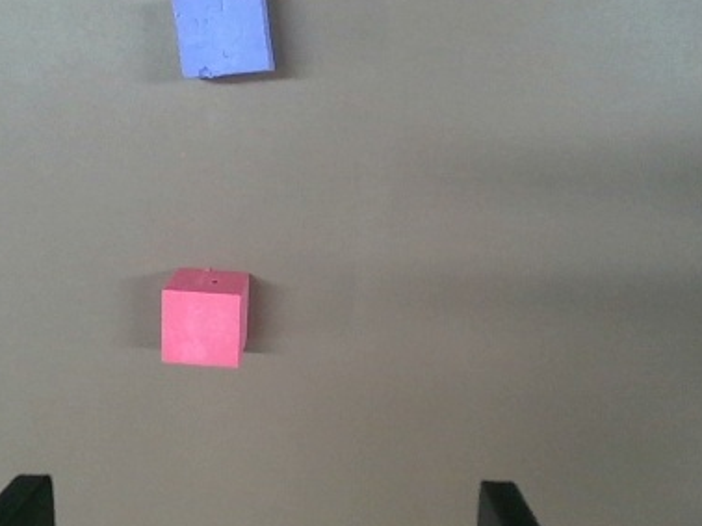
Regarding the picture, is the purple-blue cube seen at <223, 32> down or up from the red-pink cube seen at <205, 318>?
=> up
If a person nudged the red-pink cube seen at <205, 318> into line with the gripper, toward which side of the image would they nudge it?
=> right
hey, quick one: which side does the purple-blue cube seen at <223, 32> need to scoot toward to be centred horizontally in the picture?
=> right
